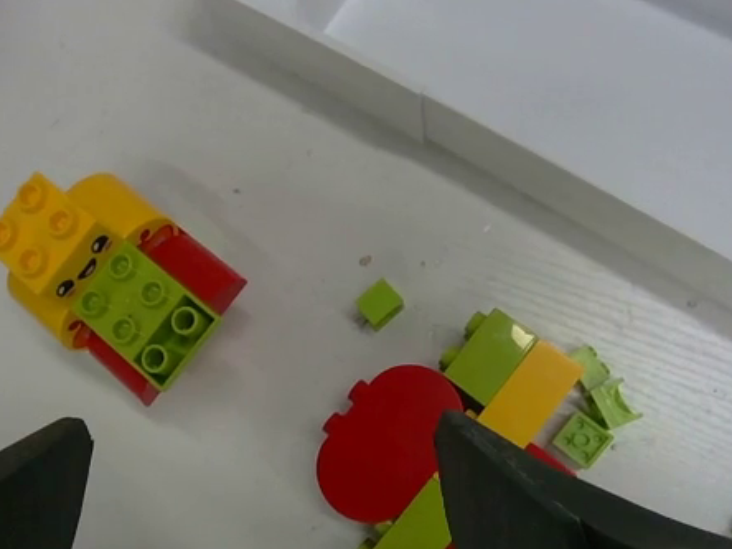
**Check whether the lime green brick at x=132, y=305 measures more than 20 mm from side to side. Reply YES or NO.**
YES

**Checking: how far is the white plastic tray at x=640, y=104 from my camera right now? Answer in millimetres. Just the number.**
264

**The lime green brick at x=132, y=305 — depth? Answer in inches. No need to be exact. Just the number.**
9

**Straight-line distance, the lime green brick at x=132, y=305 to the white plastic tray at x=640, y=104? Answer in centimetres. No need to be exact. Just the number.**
22

